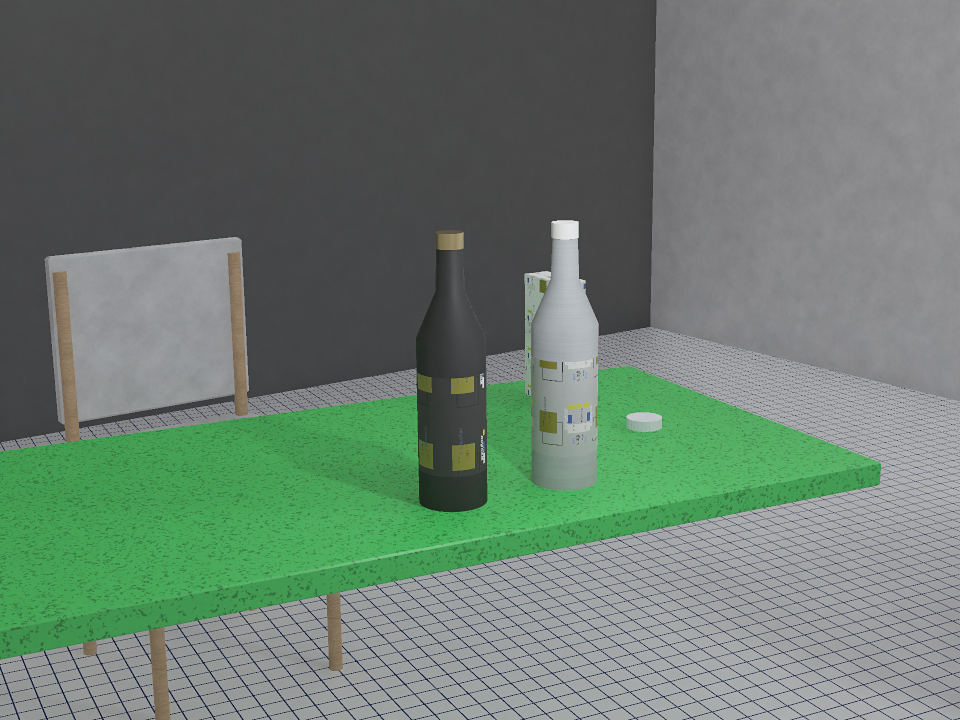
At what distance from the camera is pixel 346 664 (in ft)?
9.434

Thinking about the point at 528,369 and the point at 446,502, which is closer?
the point at 446,502

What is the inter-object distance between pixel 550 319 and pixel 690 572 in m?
1.936

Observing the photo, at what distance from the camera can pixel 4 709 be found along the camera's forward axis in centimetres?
269.9

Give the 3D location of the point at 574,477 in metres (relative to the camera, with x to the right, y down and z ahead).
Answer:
(0.107, 0.133, 1.570)

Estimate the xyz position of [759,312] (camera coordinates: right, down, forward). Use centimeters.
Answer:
(111.6, -19.0, 552.9)

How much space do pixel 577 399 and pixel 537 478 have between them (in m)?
0.108

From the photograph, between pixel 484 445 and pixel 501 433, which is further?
pixel 501 433

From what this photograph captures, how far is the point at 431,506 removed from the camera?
59.58 inches

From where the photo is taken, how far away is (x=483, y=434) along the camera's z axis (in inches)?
59.39

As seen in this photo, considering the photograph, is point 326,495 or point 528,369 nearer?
point 326,495

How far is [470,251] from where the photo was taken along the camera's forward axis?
541.8cm

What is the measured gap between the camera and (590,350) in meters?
1.546

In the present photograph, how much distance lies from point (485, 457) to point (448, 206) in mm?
3863

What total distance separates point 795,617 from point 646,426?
145.9 centimetres

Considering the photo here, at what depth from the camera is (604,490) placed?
157.2cm

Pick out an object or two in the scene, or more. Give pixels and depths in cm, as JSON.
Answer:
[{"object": "cap", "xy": [644, 422], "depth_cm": 179.4}]

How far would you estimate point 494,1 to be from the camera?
5.268 metres
